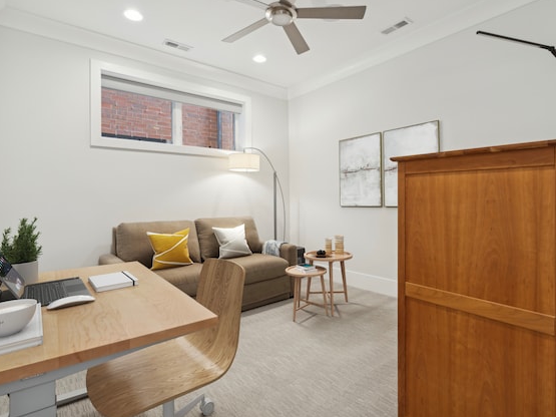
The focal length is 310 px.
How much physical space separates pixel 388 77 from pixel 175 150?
8.78ft

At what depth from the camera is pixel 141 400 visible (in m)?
1.09

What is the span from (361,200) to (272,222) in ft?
4.90

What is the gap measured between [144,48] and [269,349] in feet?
11.3

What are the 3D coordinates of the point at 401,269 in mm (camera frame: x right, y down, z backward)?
(559, 274, -1386)

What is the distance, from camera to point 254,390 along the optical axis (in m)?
1.87

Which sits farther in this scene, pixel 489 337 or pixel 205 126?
pixel 205 126

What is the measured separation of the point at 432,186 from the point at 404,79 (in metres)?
2.63

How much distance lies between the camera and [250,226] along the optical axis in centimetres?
413

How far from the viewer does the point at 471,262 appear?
117cm

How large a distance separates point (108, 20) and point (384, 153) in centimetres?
317

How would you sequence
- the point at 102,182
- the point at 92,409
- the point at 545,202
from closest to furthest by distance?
the point at 545,202, the point at 92,409, the point at 102,182

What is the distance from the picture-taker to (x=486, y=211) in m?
1.13

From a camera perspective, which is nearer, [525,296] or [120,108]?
[525,296]

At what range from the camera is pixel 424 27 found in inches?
123

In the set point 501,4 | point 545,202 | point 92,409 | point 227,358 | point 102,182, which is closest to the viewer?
point 545,202

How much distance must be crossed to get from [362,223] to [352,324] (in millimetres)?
1421

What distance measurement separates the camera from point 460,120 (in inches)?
116

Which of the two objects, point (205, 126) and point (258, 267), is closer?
point (258, 267)

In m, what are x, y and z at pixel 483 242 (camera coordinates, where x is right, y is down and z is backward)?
(0.77, 0.13, -1.14)

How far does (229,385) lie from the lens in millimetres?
1932

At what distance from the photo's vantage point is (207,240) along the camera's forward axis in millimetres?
3710

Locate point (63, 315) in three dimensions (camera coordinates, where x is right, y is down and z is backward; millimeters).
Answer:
(-739, 368, -1078)
